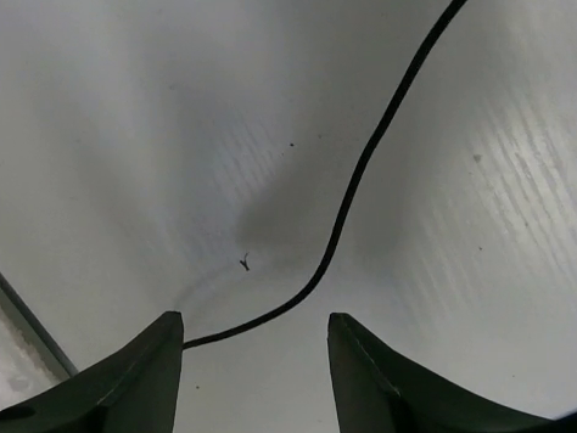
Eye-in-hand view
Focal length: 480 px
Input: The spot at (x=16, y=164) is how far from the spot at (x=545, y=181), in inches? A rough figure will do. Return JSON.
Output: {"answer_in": 7}
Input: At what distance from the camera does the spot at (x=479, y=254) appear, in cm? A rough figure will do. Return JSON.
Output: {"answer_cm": 16}
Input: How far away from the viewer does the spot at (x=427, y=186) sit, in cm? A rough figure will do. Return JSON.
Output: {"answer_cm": 15}
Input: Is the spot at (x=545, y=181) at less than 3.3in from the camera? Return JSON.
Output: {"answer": false}
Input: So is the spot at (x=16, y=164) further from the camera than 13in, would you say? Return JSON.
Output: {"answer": false}
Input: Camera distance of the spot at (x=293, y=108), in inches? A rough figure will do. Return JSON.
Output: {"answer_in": 6}
